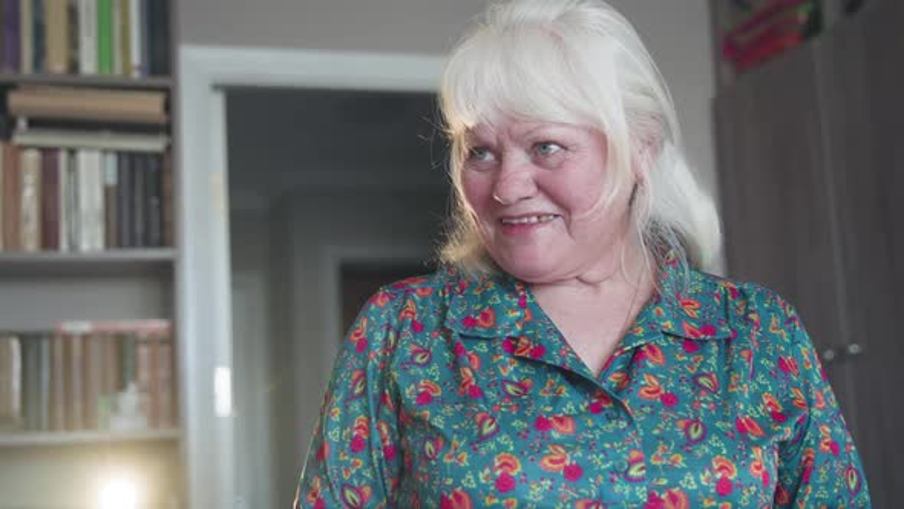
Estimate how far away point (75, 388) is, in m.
2.621
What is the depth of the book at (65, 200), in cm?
260.9
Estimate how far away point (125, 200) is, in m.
2.641
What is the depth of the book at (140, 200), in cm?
265.4
